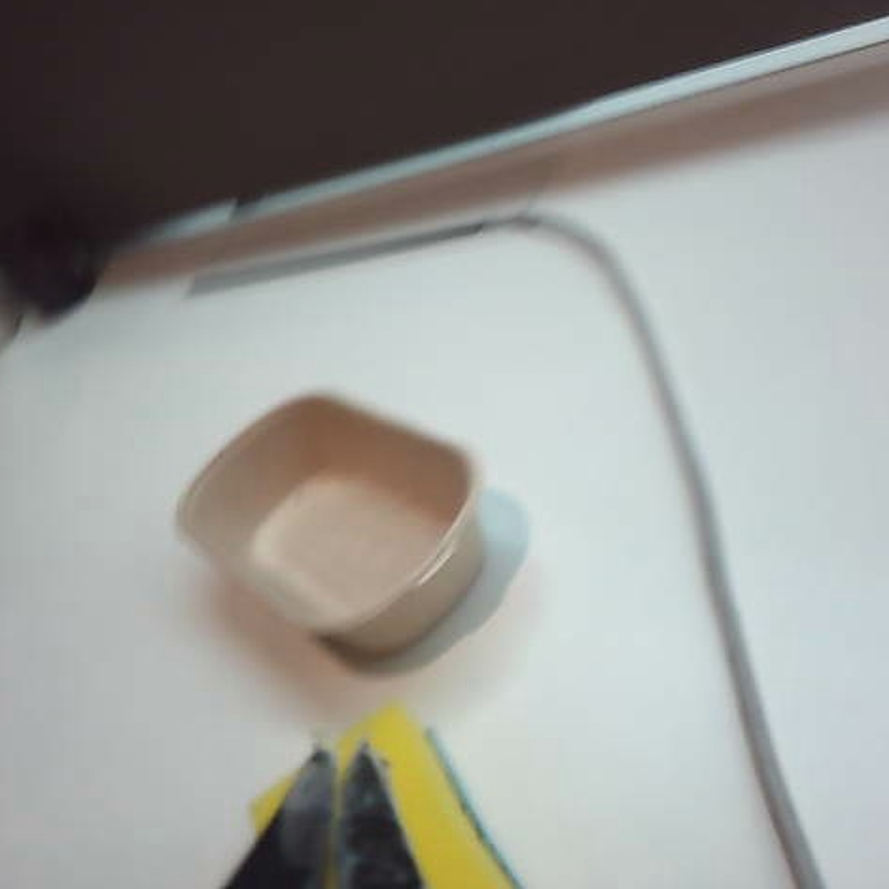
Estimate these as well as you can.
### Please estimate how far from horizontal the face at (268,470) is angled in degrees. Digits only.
72

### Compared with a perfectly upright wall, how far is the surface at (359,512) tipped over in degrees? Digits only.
88

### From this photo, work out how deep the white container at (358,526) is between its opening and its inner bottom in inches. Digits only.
1.8

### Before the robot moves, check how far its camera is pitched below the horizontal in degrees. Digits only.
36

